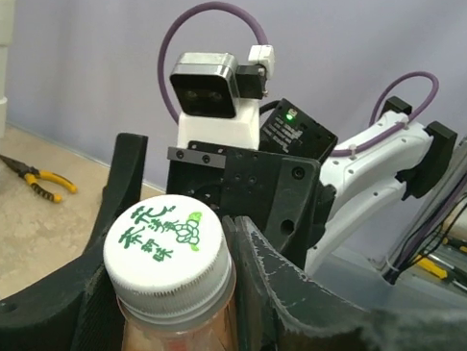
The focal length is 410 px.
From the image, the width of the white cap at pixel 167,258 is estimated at 28 mm.
